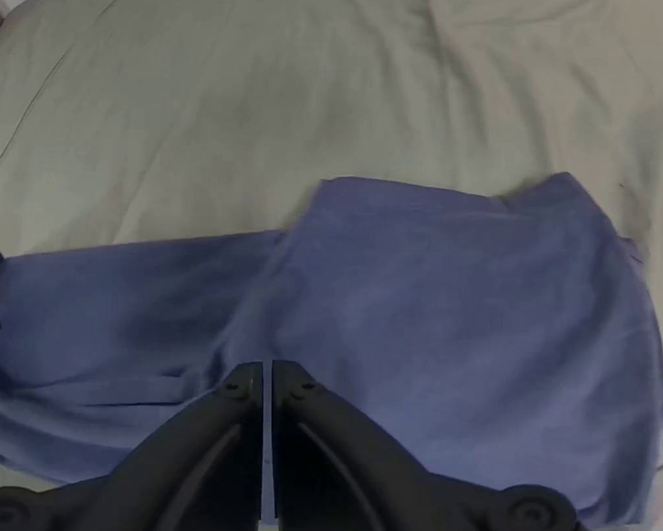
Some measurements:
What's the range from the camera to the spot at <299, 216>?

Approximately 22.7 centimeters.

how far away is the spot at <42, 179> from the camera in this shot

Approximately 27.4 centimeters.

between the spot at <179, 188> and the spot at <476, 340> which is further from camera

The spot at <179, 188>.

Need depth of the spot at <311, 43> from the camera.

Approximately 29.5 centimeters.

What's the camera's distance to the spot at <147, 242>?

Approximately 22.1 centimeters.

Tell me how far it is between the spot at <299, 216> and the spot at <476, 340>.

Approximately 12.5 centimeters.

